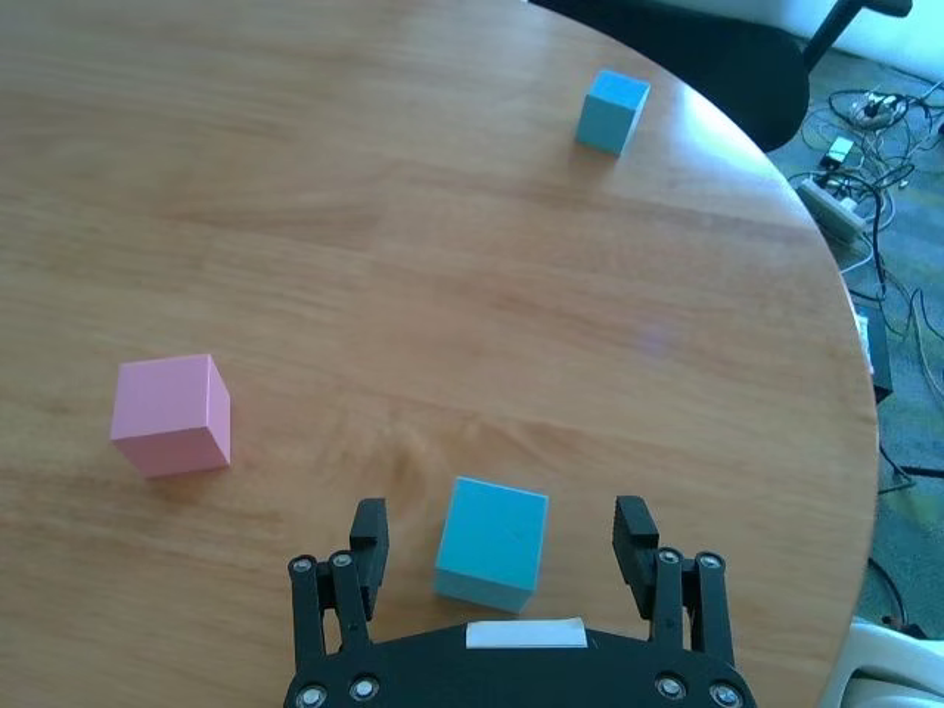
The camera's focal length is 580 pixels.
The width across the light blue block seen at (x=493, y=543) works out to 30mm.
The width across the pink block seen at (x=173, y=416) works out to 41mm.
